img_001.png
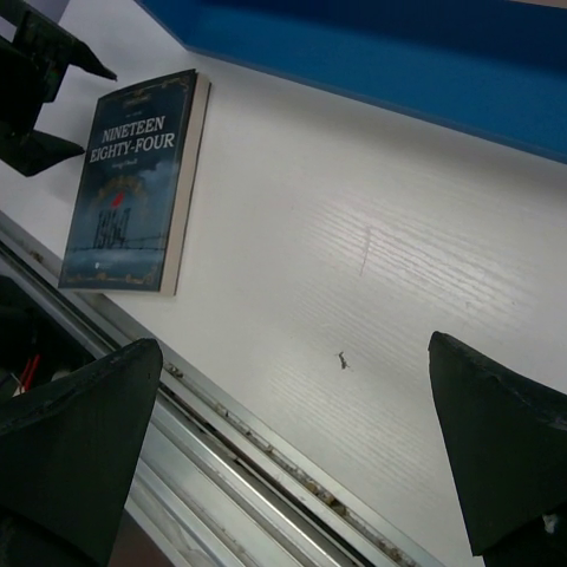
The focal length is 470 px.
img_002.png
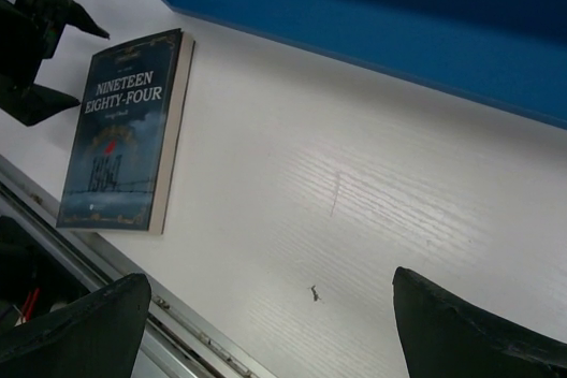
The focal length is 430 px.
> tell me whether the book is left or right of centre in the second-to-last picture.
left
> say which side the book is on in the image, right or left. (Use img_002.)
left
